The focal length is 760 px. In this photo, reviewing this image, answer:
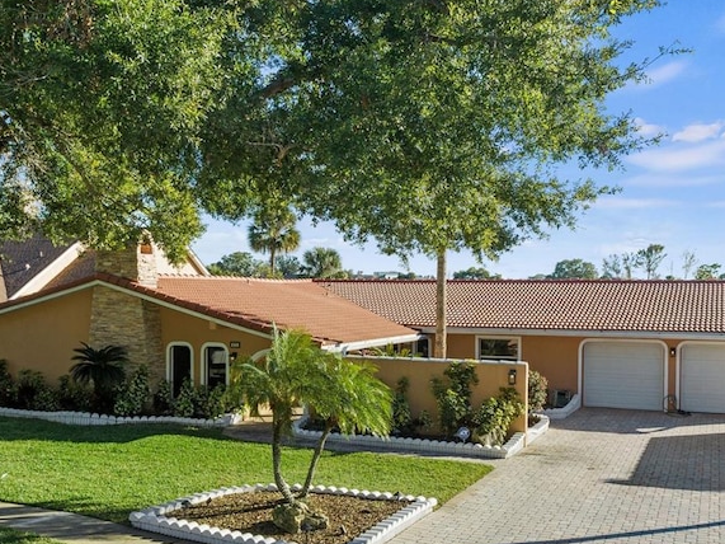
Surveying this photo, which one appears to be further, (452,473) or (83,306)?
(83,306)

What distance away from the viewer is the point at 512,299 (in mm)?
26146

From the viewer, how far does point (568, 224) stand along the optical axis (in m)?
18.9

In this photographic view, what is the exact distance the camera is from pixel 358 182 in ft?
36.6

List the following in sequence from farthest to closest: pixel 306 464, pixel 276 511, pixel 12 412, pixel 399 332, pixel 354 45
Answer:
1. pixel 399 332
2. pixel 12 412
3. pixel 306 464
4. pixel 354 45
5. pixel 276 511

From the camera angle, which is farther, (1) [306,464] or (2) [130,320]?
(2) [130,320]

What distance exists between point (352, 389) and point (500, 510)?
3414mm

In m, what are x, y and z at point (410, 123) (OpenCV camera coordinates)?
(0.70, -2.15, 11.17)

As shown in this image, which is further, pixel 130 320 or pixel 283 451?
pixel 130 320

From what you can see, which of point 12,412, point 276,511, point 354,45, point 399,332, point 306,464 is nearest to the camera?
point 276,511

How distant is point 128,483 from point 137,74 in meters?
6.55

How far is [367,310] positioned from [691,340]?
1077 centimetres

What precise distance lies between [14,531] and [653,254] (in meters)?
67.4

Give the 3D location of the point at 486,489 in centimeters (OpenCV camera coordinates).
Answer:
(207, 364, 1252)

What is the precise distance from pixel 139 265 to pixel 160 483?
29.5 feet

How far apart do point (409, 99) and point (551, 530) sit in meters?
6.30

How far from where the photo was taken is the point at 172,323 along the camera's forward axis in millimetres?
20000

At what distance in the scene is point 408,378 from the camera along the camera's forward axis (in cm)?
1750

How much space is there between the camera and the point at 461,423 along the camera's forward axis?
16.5 metres

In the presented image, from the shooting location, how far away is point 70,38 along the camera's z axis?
31.7 feet

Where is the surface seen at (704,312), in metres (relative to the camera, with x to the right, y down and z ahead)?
(10.21, 1.22, 22.89)

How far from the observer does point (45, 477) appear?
12.4m

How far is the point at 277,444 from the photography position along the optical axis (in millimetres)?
10122
